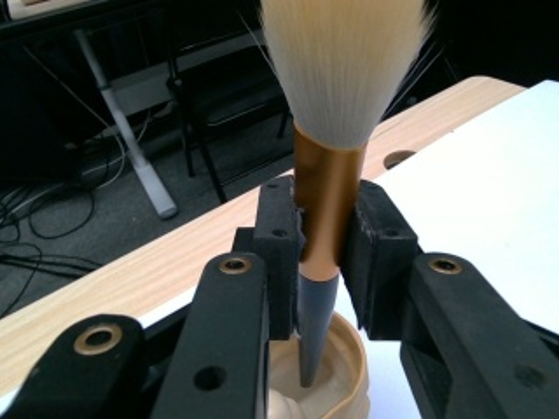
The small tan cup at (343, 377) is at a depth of 20 cm.
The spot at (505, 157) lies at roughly 39 cm from the camera.
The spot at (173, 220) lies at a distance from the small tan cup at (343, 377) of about 125 cm.
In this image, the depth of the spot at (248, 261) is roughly 8 cm.
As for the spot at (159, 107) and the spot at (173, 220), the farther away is the spot at (159, 107).
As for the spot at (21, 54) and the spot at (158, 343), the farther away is the spot at (21, 54).
